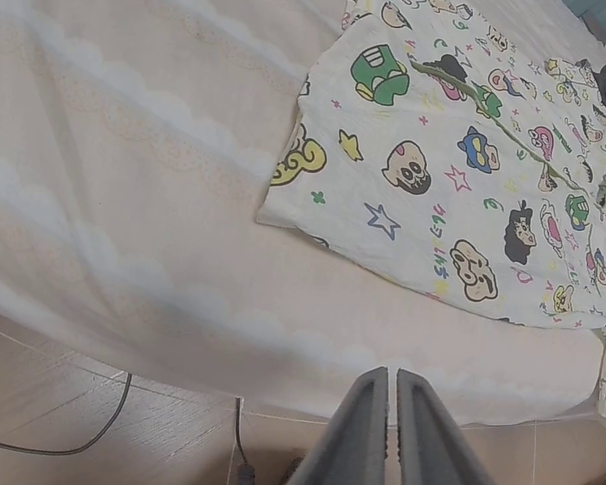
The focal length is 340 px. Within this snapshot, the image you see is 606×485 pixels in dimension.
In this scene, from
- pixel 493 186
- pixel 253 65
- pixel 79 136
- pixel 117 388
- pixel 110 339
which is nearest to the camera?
pixel 79 136

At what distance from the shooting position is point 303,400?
0.210 meters

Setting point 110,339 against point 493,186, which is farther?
point 493,186

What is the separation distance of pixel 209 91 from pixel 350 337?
0.507 ft

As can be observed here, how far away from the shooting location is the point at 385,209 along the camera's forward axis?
0.194m

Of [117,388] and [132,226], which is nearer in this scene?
[132,226]

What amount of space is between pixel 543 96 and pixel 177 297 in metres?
0.507

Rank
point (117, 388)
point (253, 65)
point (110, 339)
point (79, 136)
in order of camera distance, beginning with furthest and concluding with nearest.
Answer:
point (117, 388) > point (253, 65) > point (110, 339) > point (79, 136)

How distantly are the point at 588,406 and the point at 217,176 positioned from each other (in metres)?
0.423

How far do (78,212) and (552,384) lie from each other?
0.362m

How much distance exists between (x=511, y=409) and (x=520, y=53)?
47.2 centimetres

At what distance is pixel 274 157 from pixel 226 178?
30 millimetres

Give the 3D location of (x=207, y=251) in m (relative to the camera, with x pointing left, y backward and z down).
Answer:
(0.045, -0.163, 0.004)

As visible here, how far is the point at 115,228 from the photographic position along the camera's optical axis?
5.89 inches

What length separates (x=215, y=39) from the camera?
0.187 m

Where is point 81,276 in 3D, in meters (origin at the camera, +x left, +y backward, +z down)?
(0.100, -0.146, 0.017)

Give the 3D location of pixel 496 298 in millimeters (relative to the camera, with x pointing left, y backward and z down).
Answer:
(-135, -215, 44)

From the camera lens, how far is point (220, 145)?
17.4cm

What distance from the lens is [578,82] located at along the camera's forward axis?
0.416 meters

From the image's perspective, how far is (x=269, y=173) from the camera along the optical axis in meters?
0.182

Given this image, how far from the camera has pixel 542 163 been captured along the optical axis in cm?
30.3

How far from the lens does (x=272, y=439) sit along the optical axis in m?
0.701

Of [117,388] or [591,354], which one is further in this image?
[117,388]
